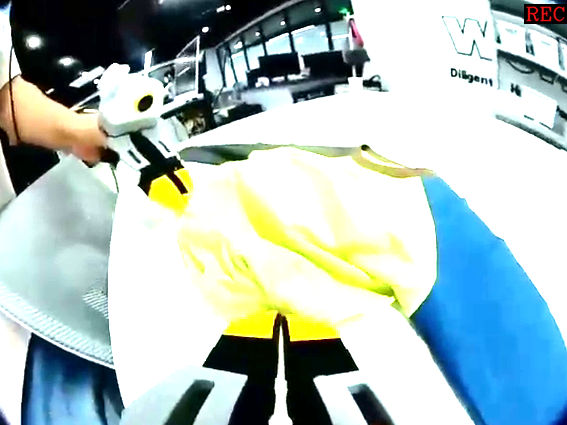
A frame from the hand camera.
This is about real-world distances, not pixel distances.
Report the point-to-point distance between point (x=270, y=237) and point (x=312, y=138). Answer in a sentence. The direct distance between point (x=270, y=237) and point (x=312, y=138) works out to 331 mm.
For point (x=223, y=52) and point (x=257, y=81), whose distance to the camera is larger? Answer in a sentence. For point (x=223, y=52) versus point (x=257, y=81), the deeper object is point (x=223, y=52).
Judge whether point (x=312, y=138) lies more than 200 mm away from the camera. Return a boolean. True
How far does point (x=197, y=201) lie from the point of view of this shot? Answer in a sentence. Point (x=197, y=201) sits 208 mm from the camera.
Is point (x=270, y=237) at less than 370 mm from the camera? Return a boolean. True
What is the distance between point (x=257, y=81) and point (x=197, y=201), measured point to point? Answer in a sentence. Measured in 3D, the distance from point (x=257, y=81) to point (x=197, y=201) is 2865 mm.
